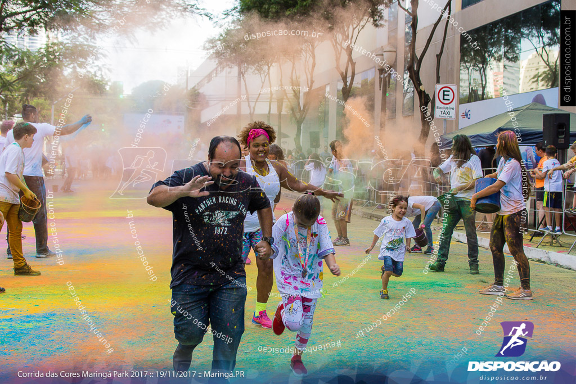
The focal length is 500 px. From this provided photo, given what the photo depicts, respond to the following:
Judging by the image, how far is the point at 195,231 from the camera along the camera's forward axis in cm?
281

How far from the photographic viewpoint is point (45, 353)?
3.47 metres

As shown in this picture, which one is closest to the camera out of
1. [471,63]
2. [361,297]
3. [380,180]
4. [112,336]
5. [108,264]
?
[112,336]

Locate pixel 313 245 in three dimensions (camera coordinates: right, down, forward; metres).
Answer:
(0.18, 0.38, 3.53)

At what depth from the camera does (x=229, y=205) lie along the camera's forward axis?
115 inches

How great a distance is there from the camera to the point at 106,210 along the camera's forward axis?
1354cm

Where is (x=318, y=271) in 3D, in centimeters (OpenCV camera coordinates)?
(21, 56, 353)

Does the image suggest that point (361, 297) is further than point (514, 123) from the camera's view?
No

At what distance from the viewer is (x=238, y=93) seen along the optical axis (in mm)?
14469

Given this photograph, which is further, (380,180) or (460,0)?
(460,0)

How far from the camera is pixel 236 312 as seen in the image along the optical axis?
2857 mm

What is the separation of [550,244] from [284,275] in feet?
23.7

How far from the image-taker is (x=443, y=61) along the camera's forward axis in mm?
18781

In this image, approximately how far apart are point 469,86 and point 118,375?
16699mm

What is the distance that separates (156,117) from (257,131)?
497 cm

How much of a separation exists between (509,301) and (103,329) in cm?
404

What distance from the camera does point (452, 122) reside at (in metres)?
18.2

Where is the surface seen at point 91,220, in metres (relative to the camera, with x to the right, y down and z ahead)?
(-4.41, 0.64, 11.23)

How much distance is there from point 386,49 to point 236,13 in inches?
205

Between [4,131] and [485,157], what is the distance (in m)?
9.47

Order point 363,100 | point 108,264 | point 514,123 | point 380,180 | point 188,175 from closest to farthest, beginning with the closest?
point 188,175, point 108,264, point 514,123, point 380,180, point 363,100

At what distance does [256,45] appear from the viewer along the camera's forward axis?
14.0 m
